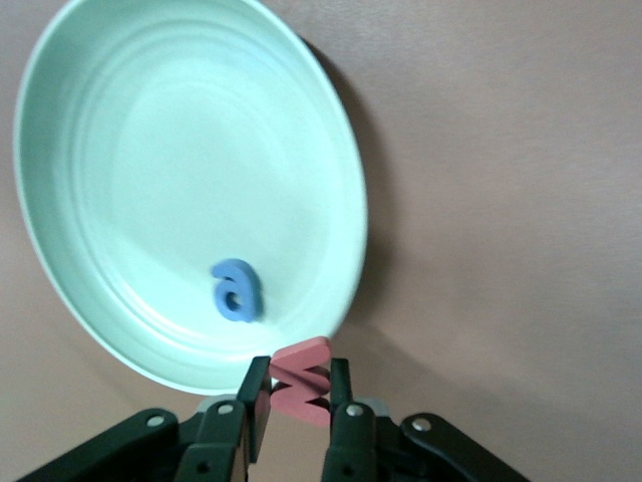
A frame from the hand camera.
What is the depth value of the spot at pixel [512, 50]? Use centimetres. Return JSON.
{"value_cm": 14.4}
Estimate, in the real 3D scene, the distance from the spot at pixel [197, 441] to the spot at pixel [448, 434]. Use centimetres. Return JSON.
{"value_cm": 6.6}
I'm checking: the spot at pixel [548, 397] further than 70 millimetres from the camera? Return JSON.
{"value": true}
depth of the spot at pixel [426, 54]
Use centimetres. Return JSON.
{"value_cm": 15.4}
